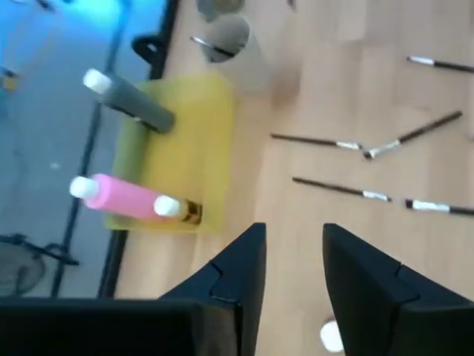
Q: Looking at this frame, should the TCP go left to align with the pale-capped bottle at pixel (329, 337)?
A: no
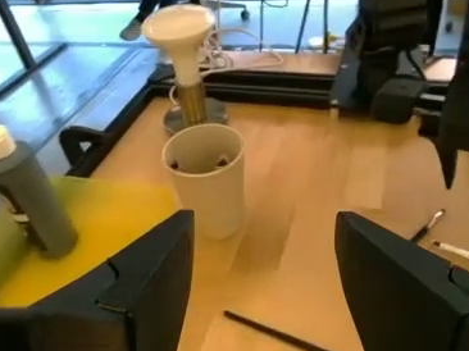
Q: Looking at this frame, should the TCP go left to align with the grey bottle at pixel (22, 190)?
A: yes
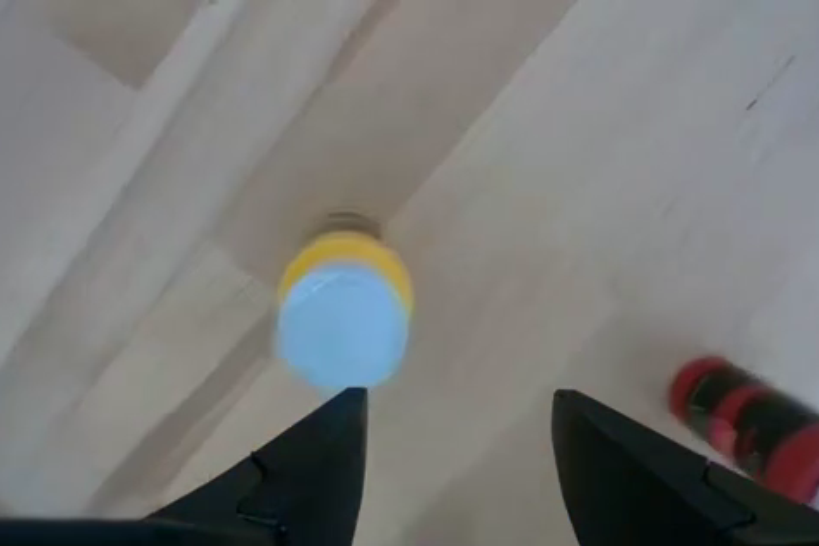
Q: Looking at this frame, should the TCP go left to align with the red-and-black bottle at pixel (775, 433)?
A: no
